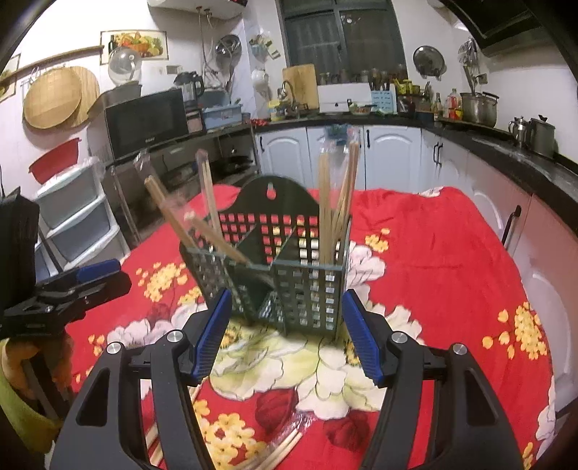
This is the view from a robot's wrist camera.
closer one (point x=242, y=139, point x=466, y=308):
point x=466, y=308
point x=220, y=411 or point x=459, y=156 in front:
point x=220, y=411
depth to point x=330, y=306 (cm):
20.0
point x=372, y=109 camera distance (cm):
155.1
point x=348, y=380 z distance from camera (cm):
17.5
